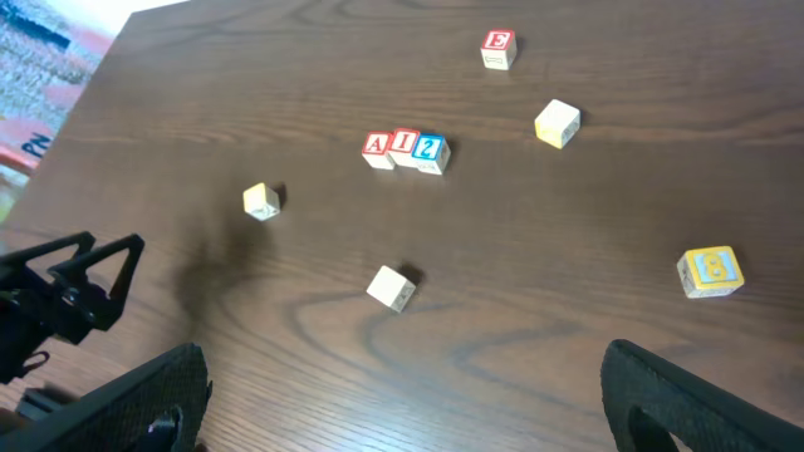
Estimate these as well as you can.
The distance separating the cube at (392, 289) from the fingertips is 29 cm.
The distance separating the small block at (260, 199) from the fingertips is 43 cm.
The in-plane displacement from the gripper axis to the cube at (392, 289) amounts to 1 cm to the left and 14 cm down.
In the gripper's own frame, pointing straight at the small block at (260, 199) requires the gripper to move down.
